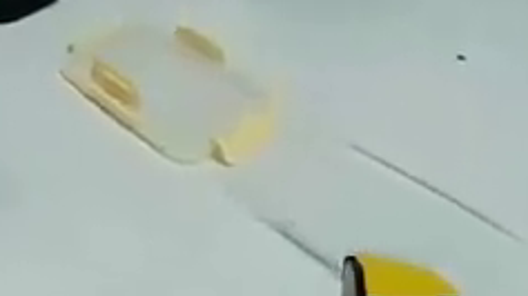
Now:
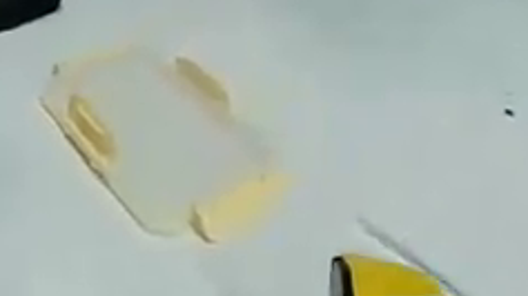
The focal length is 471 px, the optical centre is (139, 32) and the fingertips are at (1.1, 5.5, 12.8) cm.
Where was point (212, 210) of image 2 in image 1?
[228, 142]
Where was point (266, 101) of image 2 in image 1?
[258, 57]
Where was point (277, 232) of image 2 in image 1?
[283, 155]
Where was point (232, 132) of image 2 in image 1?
[234, 83]
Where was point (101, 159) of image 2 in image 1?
[126, 111]
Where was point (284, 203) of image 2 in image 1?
[285, 134]
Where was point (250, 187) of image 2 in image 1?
[255, 123]
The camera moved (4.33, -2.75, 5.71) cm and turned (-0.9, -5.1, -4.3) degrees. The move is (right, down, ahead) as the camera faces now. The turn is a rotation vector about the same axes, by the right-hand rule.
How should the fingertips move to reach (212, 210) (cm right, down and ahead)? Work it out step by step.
In image 1: (228, 142)
Lens distortion: too large to triangulate
Depth by eye ≈ 26.2 cm
Right of the camera ≈ 4.4 cm
Down from the camera ≈ 10.5 cm
From the fingertips = (right, down, depth) − fingertips = (4.4, 10.5, 26.2) − (1.1, 5.5, 12.8) = (3.3, 5.0, 13.4) cm
Between the fingers? no
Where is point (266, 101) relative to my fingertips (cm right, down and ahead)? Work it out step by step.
In image 1: (258, 57)
Lens distortion: small
Without the rotation = (258, 57) rotated by (0.9, 5.1, 4.3) degrees = (302, 61)
Disparity in y = 61 − 101 = -40 px
Pixels from centre = 61 − 32 = 29 px
Depth = (focal length × move down − pixels from centre × move ahead) ÷ disparity = (471 × (-2.75) − 29 × 5.71) ÷ (-40) = (-1295.25 − 165.59) ÷ (-40) = -1460.84 ÷ (-40) = 36.5 cm
Right of the camera ≈ 10.2 cm
Down from the camera ≈ 5.6 cm
From the fingertips = (right, down, depth) − fingertips = (10.2, 5.6, 36.5) − (1.1, 5.5, 12.8) = (9.1, 0.1, 23.7) cm
Between the fingers? no
